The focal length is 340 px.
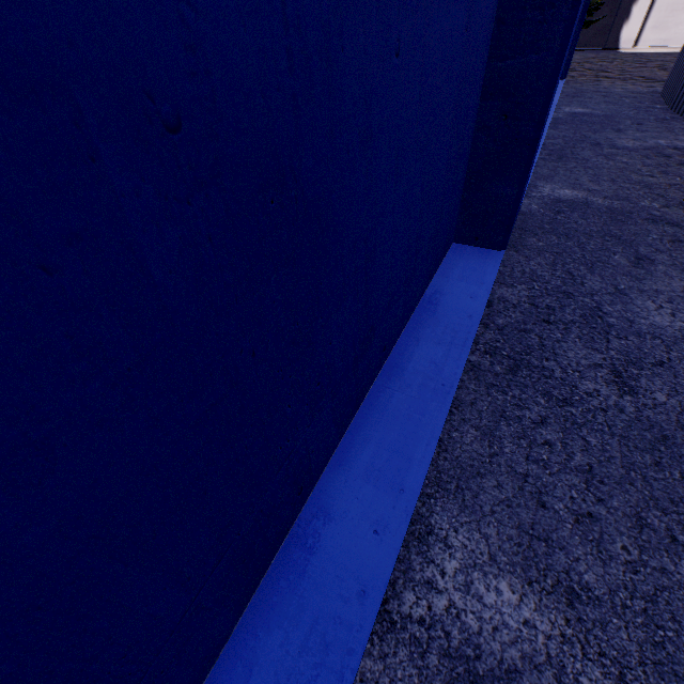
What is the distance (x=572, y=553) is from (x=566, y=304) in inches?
76.7

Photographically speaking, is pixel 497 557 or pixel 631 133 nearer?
pixel 497 557

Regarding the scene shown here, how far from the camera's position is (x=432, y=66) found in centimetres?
156

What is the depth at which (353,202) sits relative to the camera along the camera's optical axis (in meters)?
1.25

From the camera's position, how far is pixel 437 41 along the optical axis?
153 cm

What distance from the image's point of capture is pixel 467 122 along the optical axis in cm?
252

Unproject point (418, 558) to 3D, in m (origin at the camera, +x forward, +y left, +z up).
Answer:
(1.59, -0.35, -1.00)

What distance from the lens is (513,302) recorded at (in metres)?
2.86

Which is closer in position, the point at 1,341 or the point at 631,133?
the point at 1,341

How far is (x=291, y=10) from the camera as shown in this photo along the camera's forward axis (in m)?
0.73

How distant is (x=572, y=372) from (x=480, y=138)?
2.01 meters

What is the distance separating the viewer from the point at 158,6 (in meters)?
0.50

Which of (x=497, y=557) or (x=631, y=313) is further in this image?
(x=631, y=313)

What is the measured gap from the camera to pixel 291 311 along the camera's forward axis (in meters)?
1.08

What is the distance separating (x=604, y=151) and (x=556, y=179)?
5.09ft

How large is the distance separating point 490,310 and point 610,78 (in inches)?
454

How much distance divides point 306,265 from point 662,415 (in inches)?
92.0

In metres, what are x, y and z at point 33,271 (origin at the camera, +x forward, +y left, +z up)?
(0.46, 0.42, 0.09)

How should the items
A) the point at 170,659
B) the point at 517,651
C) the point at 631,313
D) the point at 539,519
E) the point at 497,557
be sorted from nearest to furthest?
the point at 170,659 < the point at 517,651 < the point at 497,557 < the point at 539,519 < the point at 631,313

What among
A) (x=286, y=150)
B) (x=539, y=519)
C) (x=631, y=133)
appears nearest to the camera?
(x=286, y=150)

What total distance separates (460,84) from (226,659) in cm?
311

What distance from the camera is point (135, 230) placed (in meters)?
0.57

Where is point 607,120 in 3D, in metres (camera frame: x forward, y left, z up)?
(6.57, -5.10, 4.26)
